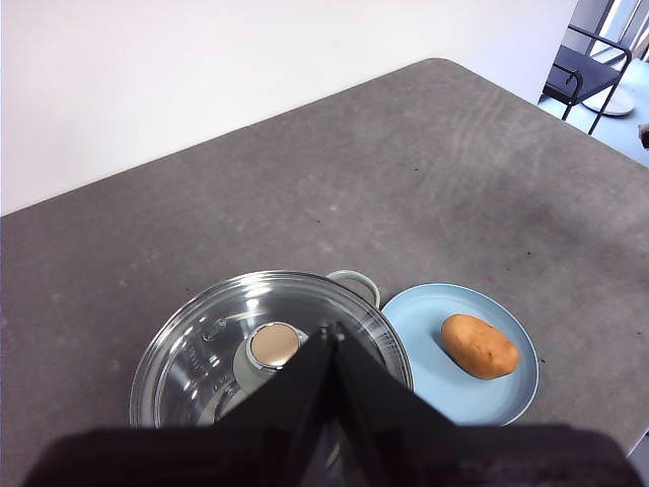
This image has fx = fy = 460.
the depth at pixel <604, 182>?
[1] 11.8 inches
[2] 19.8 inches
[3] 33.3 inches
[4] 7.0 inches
3
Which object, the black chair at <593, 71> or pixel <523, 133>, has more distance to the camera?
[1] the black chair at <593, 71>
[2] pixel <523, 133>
1
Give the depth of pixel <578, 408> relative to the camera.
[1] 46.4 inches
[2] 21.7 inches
2
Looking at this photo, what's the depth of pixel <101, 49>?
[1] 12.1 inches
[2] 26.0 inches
2
